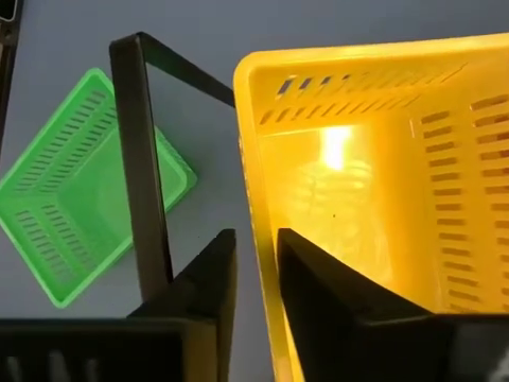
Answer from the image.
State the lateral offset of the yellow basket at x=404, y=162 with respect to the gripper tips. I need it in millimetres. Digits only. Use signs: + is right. 72
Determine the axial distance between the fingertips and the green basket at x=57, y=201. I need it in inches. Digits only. 8
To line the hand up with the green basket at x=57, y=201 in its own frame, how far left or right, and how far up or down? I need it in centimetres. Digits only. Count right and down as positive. (-17, 7)
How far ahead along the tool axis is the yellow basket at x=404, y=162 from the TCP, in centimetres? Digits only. 6
